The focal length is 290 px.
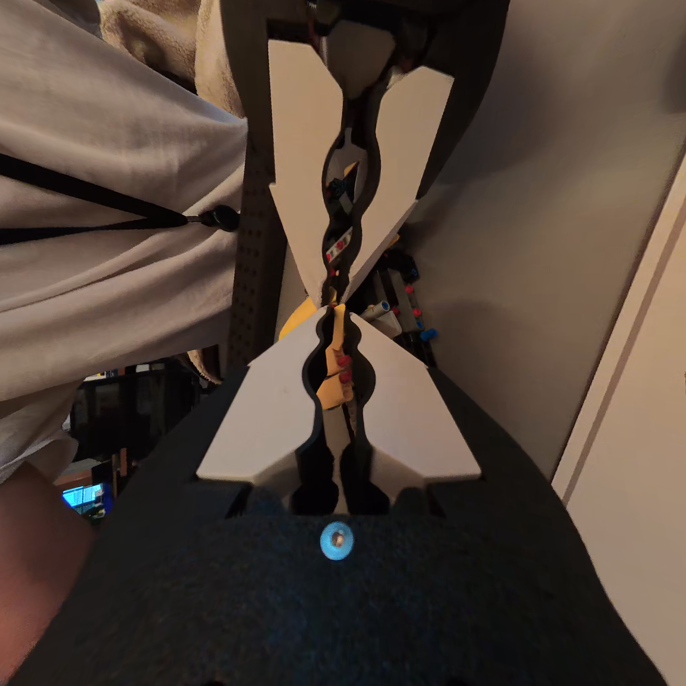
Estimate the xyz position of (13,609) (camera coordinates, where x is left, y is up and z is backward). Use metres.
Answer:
(0.239, -0.193, -0.209)

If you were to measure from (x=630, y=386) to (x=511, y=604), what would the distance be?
11.2 centimetres

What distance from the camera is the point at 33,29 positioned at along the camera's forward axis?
21.3cm

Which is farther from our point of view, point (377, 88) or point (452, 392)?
point (377, 88)

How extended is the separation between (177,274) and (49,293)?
0.357 ft

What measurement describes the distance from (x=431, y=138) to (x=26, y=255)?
0.336 metres

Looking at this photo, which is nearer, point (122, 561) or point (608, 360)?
point (122, 561)

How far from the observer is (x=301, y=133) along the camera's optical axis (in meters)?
0.104

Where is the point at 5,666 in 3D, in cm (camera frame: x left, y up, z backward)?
(23.5, -22.6, -20.1)

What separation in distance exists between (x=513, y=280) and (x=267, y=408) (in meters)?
0.133

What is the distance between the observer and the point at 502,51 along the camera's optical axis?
144 mm

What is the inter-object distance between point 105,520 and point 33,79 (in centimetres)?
34.1

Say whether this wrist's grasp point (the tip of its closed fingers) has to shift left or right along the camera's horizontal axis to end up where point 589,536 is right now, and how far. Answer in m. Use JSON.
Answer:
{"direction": "right", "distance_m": 0.106}

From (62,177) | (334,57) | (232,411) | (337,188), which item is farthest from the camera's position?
(62,177)

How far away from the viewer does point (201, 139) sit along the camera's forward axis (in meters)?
0.320

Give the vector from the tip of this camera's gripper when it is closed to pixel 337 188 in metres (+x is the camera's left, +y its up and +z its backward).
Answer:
(0.003, 0.095, -0.053)

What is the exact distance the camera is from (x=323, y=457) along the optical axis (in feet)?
0.844

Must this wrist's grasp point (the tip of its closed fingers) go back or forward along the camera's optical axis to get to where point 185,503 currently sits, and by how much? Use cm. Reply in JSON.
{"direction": "back", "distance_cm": 9.4}

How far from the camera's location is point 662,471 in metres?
0.105

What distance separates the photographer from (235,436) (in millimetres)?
72

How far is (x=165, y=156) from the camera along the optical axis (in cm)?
29.4

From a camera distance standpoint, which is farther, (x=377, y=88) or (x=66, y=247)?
(x=66, y=247)

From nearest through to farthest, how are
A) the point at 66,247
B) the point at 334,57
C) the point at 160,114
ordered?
the point at 334,57, the point at 66,247, the point at 160,114

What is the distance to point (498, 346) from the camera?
0.150 metres

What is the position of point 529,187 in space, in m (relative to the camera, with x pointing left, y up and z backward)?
(-0.088, 0.074, -0.137)

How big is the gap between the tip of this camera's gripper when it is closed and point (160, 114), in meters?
0.307

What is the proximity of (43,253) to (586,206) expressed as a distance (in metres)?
0.391
